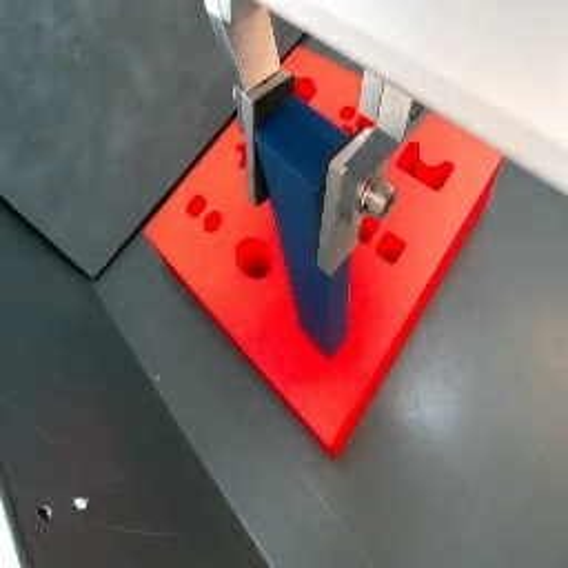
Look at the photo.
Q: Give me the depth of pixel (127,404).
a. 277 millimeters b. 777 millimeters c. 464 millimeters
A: a
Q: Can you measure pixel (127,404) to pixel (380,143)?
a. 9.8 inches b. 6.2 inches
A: a
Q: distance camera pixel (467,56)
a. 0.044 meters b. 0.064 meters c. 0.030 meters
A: b
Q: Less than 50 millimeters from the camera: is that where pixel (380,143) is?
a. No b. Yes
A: a
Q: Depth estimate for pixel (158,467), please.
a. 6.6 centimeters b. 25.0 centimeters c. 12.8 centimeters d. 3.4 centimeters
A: b
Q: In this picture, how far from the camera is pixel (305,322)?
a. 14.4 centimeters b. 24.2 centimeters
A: b
